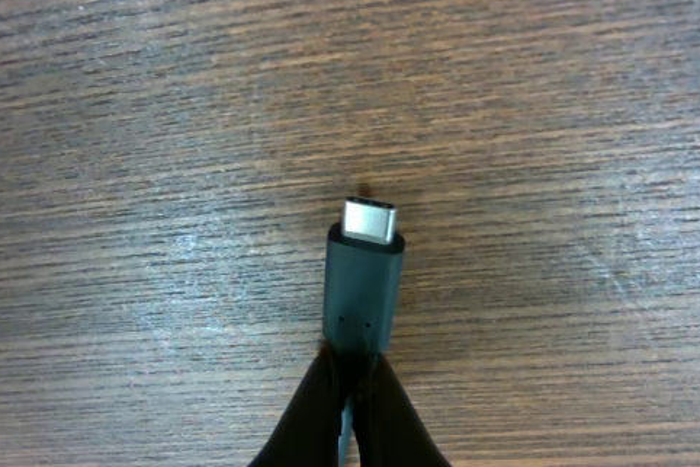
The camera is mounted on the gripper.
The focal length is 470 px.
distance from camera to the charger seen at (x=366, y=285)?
Its depth is about 0.080 m.

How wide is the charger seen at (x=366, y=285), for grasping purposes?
I'd say 0.012 m.

